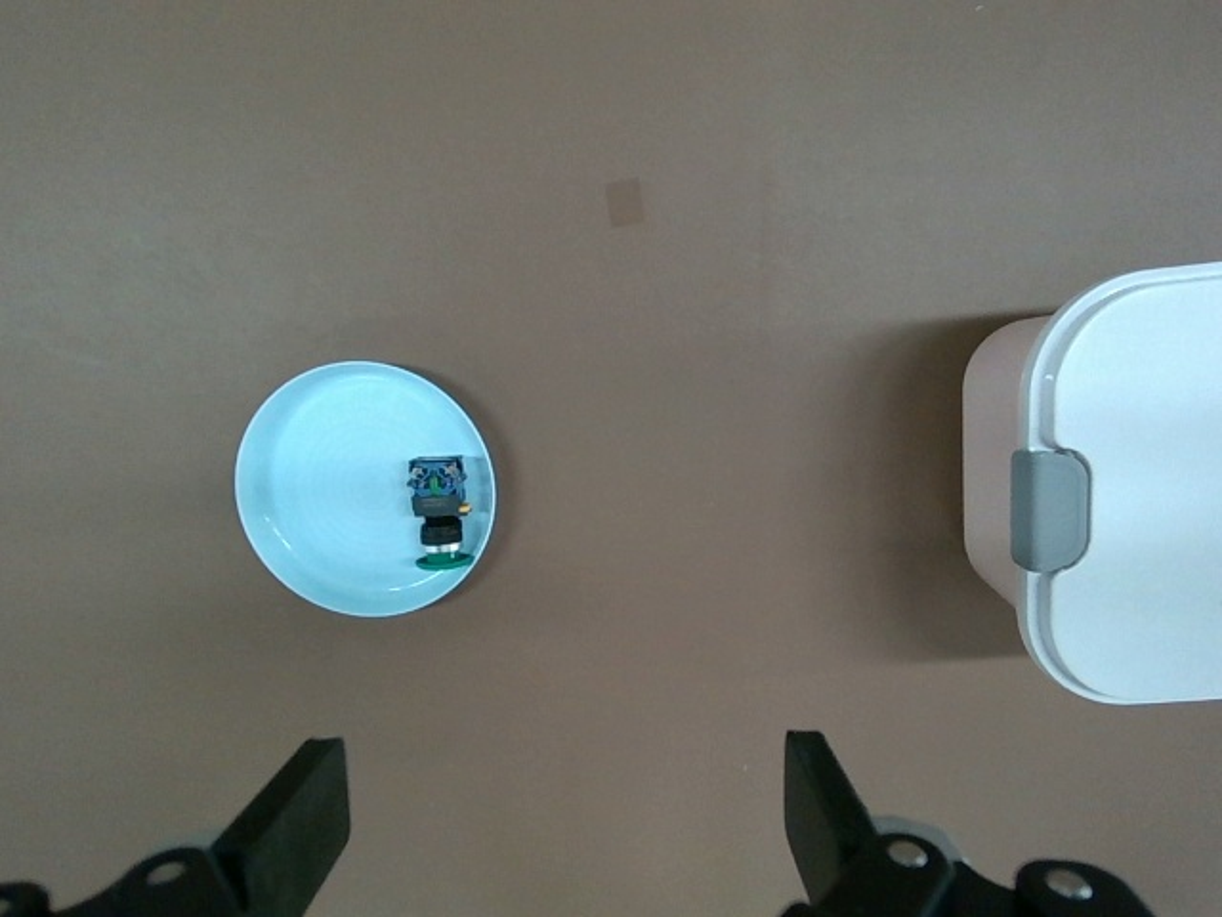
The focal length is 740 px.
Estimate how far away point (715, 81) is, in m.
0.493
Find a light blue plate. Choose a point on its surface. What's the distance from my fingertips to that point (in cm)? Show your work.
Where the fingertips would meet: pixel (570, 746), depth ≈ 16.4 cm
Light blue plate: pixel (329, 447), depth ≈ 53.4 cm
Ahead = object depth - fingertip depth = 53.4 - 16.4 = 37.0 cm
Right of the fingertips ≈ -19.8 cm
Down from the fingertips ≈ -7.6 cm
Distance = sqrt(ahead^2 + right^2 + down^2) = sqrt(37.0^2 + (-19.8)^2 + (-7.6)^2) = 42.6 cm
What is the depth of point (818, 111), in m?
0.496
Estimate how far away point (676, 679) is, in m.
0.566
